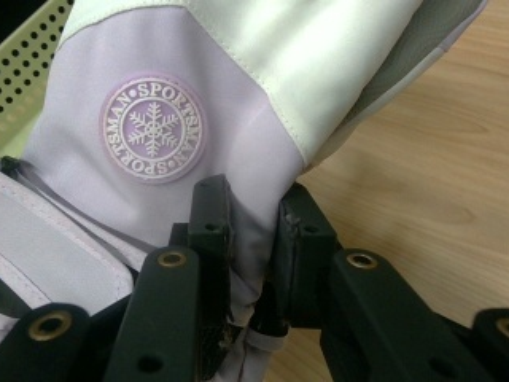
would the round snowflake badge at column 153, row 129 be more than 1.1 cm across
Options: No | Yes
Yes
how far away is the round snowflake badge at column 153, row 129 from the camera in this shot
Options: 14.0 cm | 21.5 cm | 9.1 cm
9.1 cm
